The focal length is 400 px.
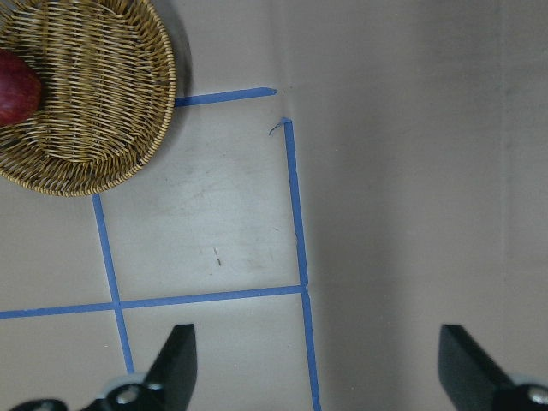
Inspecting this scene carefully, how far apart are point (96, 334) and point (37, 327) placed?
7.7 cm

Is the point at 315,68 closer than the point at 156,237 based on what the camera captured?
Yes

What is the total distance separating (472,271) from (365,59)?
27.5 centimetres

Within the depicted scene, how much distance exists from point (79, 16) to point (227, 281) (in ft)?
1.10

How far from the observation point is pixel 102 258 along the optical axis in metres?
0.48

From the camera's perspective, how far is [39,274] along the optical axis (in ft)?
1.61

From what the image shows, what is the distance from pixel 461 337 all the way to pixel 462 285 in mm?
392

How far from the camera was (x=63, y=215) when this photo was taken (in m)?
0.47

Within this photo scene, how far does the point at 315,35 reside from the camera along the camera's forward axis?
1.394ft

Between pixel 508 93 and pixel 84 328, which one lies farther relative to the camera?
pixel 84 328

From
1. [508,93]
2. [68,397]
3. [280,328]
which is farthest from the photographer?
[68,397]

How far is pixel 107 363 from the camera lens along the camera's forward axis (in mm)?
515

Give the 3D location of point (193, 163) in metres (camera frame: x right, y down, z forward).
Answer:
(-0.100, -0.047, 0.458)

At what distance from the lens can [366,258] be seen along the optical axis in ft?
1.56

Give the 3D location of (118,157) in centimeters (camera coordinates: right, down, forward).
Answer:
(-18.2, -5.3, 44.6)

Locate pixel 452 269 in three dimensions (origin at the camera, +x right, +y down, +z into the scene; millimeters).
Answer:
(203, 76, 475)

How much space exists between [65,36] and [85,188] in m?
0.16

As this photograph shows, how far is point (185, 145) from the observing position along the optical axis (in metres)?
0.45

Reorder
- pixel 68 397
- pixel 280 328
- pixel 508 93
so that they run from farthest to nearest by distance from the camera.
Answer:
pixel 68 397
pixel 280 328
pixel 508 93

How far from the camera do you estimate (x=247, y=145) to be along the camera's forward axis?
17.78 inches

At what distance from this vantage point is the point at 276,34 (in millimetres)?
426

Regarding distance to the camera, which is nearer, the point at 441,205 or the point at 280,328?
the point at 441,205

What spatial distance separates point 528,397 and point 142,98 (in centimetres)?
43.2
